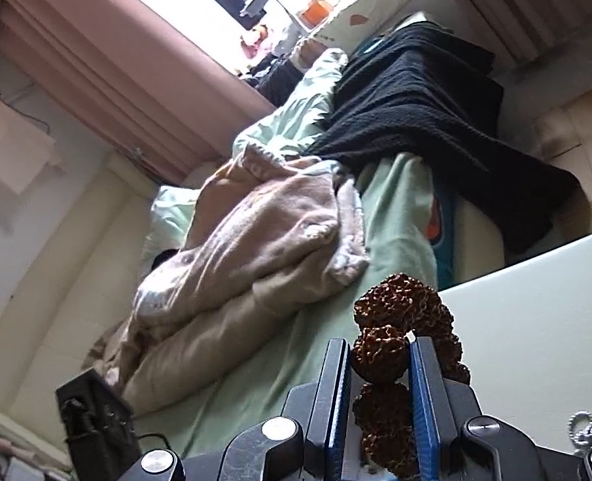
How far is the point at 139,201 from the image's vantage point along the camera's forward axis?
243.6 centimetres

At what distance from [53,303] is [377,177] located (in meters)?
1.982

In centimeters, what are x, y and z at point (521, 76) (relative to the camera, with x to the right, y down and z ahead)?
(84.4, -65.1, 129.1)

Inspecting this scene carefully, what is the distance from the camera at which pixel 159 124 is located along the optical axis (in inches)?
84.43

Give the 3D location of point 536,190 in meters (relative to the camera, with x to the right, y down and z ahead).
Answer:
(0.522, -0.114, 0.769)

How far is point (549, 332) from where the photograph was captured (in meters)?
0.259

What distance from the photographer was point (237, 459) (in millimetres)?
71

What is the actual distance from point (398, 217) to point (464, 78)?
2.140 feet

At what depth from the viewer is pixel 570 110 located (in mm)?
978

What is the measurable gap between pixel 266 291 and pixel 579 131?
3.198 ft

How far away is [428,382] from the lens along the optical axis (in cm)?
9.3

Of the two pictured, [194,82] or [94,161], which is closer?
[194,82]

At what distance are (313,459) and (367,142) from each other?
702 mm

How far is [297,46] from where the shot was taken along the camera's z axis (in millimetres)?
1709

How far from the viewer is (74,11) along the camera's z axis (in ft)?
5.374

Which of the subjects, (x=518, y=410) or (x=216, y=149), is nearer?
(x=518, y=410)

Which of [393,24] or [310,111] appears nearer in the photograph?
[310,111]

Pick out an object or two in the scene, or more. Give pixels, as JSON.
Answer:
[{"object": "brown knobbly bead bracelet", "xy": [400, 293]}]
